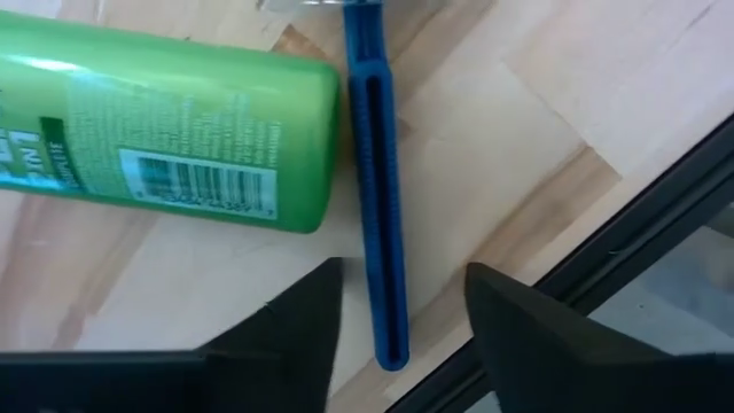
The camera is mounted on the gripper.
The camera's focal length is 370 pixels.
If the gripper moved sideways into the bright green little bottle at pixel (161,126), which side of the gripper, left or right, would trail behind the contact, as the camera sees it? right
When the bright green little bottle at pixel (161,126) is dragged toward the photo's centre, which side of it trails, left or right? left
